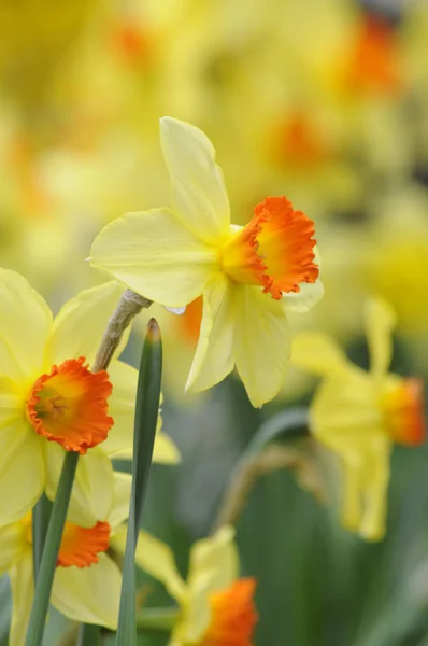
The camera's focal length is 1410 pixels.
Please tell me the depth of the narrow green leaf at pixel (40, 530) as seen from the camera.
16.2 in.
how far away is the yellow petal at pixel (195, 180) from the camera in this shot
16.6 in.
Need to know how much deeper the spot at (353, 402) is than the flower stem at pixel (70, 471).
6.0 in.
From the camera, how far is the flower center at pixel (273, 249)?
16.8 in.
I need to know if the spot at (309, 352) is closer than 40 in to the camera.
Yes.
